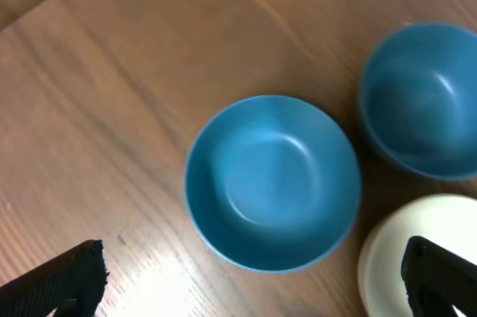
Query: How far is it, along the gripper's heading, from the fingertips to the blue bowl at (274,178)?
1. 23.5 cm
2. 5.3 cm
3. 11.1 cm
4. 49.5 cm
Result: 1
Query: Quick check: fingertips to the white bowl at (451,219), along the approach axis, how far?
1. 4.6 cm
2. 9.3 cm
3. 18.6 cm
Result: 3
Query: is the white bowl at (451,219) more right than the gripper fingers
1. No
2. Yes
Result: 2
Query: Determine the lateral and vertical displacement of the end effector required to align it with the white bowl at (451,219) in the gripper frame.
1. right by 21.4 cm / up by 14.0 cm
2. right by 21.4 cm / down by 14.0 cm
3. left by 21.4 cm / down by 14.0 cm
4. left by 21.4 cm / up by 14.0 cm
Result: 2
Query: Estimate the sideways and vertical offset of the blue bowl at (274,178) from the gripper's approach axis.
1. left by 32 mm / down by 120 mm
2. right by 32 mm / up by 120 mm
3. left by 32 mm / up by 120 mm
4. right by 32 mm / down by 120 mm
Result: 4
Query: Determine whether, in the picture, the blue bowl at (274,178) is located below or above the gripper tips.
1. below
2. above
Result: 2
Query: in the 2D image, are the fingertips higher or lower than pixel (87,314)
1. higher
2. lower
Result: 1
